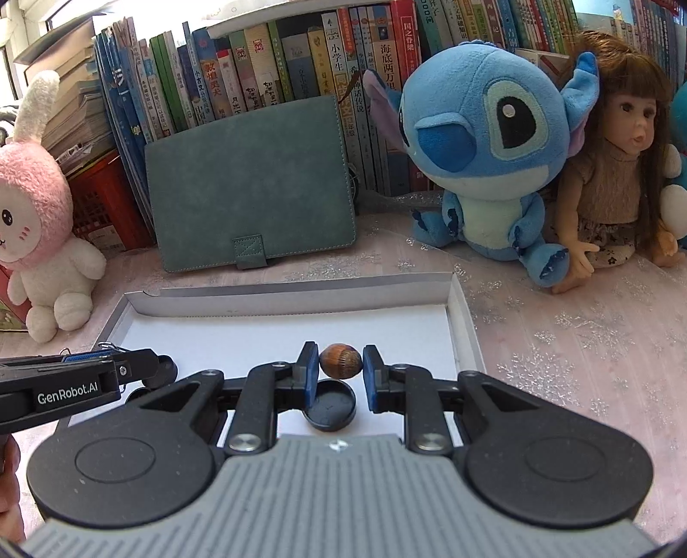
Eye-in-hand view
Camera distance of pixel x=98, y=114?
approx. 0.260 m
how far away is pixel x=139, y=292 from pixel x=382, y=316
approx. 0.225 m
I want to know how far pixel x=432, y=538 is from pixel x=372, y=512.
approx. 0.011 m
